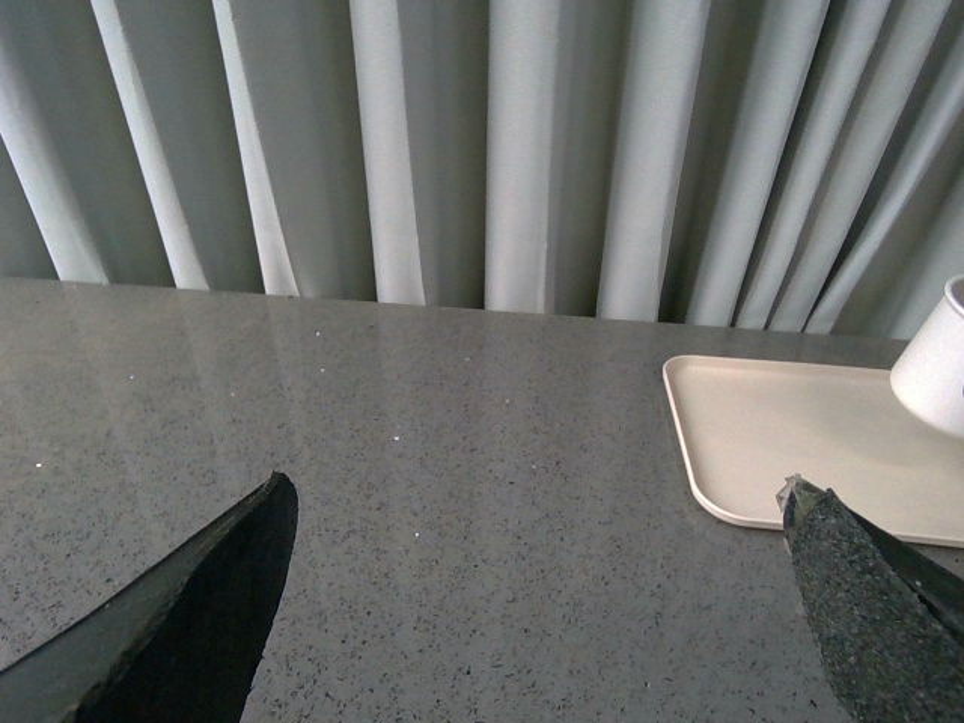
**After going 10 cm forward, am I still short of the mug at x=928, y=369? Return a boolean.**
True

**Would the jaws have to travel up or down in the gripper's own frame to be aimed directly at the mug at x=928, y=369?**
It's down.

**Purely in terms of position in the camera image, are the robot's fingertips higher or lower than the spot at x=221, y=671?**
In the camera image, the robot's fingertips appear higher than the spot at x=221, y=671.

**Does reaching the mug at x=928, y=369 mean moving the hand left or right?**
From what I can see, right.

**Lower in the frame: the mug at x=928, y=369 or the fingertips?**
The fingertips are lower in the frame.

